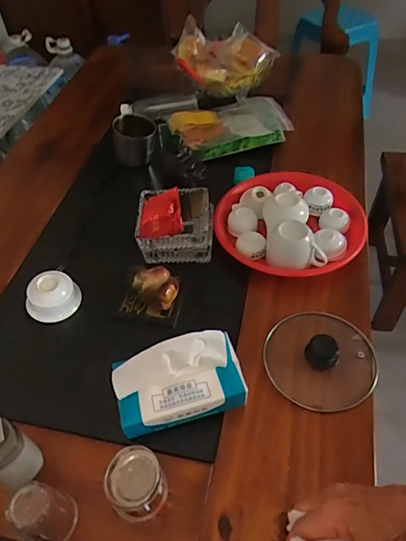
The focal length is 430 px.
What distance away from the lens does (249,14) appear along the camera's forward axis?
1.608 meters

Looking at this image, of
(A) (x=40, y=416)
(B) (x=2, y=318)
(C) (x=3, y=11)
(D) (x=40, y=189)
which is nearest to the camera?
(A) (x=40, y=416)

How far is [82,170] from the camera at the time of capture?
86.8 cm

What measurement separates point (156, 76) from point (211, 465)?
102.3 centimetres

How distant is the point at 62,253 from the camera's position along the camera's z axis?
77.3cm

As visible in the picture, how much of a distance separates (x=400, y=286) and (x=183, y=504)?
1.012m

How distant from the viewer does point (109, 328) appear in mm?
653

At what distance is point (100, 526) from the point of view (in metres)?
0.487

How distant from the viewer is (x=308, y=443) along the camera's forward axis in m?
0.532

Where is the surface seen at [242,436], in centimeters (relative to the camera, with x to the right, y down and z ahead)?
(4.9, 20.9, 54.6)

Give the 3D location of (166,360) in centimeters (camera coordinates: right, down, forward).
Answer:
(-4.5, 10.9, 52.4)

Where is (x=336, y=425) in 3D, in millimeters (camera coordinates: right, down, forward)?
(169, 196, 547)

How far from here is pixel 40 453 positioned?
21.12 inches

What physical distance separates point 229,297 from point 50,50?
5.640ft

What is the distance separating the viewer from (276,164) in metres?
0.955

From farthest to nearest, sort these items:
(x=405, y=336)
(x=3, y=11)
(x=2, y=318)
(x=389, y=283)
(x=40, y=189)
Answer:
(x=3, y=11) → (x=405, y=336) → (x=389, y=283) → (x=40, y=189) → (x=2, y=318)

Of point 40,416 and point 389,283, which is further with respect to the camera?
point 389,283

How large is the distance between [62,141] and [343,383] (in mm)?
783

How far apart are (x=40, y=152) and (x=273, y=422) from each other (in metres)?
0.775

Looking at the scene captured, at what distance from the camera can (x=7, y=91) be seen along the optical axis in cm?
148.8

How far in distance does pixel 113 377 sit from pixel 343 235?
436 mm

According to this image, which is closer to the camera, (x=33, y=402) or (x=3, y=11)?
(x=33, y=402)

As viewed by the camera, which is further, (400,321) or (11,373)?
(400,321)
